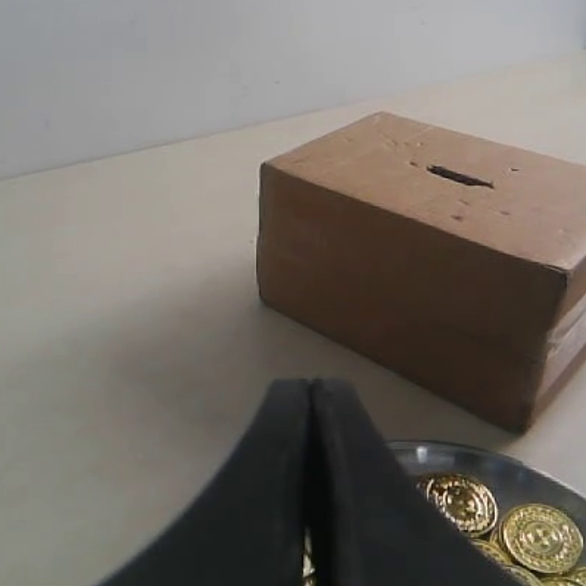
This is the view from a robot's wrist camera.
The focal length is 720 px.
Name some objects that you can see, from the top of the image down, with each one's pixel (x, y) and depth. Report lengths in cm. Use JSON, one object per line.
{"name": "gold coin", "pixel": [467, 502], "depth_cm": 34.7}
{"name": "gold coin", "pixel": [541, 538], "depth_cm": 33.1}

